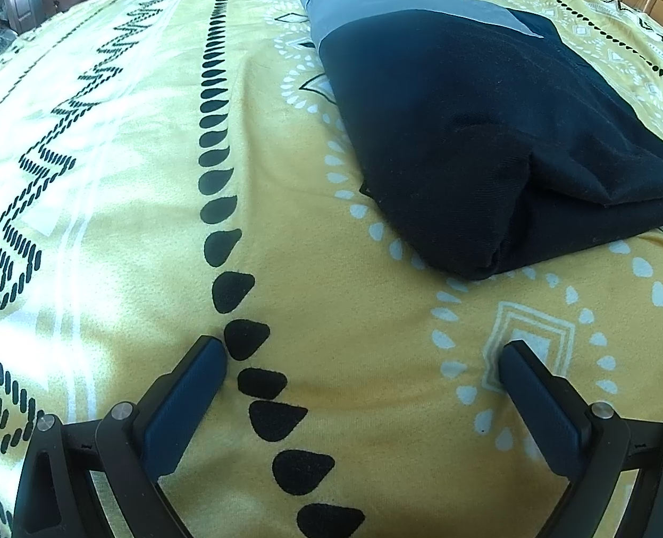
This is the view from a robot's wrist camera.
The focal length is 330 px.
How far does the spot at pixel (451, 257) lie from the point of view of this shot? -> Approximately 4.2 in
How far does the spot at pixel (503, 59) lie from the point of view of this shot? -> Approximately 5.7 in
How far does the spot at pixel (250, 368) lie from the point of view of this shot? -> Approximately 4.0 in
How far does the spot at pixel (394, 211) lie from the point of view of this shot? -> Approximately 4.8 in
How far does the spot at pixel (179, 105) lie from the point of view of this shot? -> Approximately 6.9 in
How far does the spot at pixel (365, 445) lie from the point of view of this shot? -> Approximately 3.4 in
